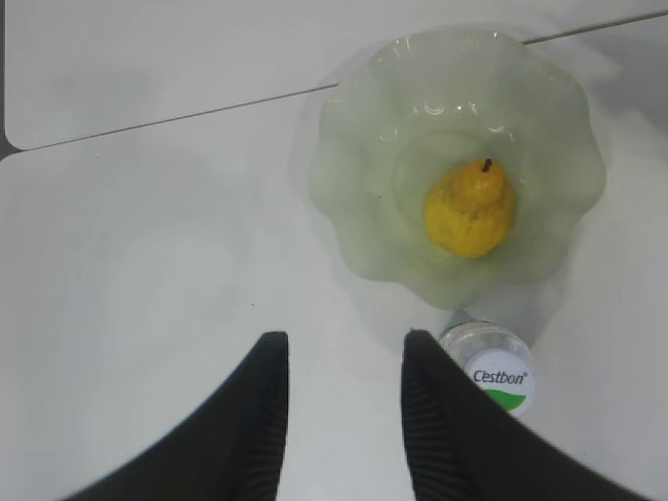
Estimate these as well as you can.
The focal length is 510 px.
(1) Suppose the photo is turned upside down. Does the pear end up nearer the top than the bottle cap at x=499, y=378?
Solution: No
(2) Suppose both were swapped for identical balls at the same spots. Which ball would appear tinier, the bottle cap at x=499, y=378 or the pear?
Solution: The pear
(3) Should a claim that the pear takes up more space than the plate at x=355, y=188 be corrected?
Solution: Yes
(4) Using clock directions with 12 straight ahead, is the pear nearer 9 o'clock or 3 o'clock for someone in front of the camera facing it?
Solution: 9 o'clock
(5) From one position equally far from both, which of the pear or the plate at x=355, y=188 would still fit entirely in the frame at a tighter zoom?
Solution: The pear
